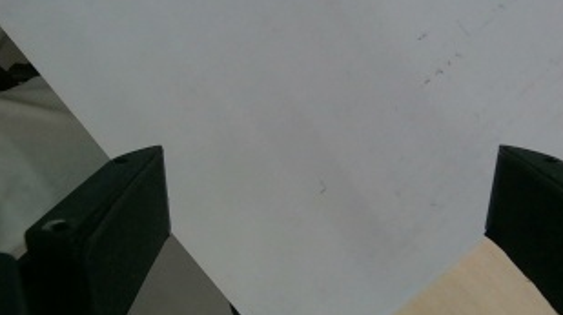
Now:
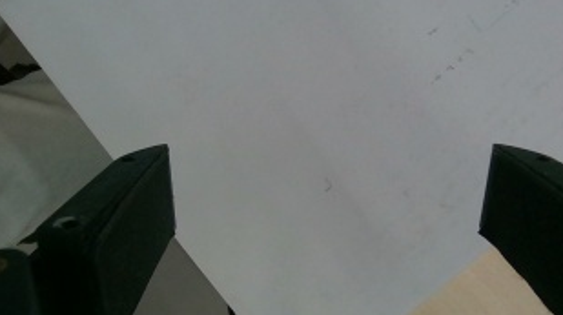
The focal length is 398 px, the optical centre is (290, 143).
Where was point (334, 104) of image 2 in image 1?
[327, 109]
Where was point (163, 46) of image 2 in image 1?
[161, 56]
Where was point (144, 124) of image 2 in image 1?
[145, 132]
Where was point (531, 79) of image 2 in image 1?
[518, 80]
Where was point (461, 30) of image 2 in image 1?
[450, 34]
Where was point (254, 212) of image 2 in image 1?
[252, 213]
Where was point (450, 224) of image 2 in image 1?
[441, 222]
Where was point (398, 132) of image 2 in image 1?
[389, 134]
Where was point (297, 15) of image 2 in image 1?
[291, 23]
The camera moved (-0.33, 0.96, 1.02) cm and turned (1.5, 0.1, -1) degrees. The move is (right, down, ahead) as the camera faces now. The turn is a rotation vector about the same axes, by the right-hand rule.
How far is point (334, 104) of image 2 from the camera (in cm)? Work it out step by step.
Match in image 1: (327, 109)
Lens distortion: small
Corrected for the turn = (327, 109) rotated by (-1.5, -0.1, 1) degrees = (327, 120)
Parallax in y = 120 - 104 = 16 px
Pixels from centre = 120 - 143 = -23 px
Depth = (focal length * move down - pixels from centre * move ahead) / parallax = (398 * 0.96 - (-23) * 1.02) / 16 = (382.08 - (-23.46)) / 16 = 405.54 / 16 = 25.3 cm
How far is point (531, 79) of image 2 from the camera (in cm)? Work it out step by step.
Match in image 1: (518, 80)
Lens distortion: small
Corrected for the turn = (518, 80) rotated by (-1.5, -0.1, 1) degrees = (517, 95)
Parallax in y = 95 - 79 = 16 px
Pixels from centre = 95 - 143 = -48 px
Depth = (focal length * move down - pixels from centre * move ahead) / parallax = (398 * 0.96 - (-48) * 1.02) / 16 = (382.08 - (-48.96)) / 16 = 431.04 / 16 = 26.9 cm
